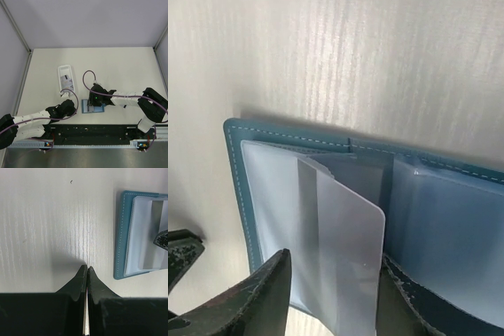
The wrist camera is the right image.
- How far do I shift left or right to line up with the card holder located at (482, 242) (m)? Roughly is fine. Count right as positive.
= +0.05
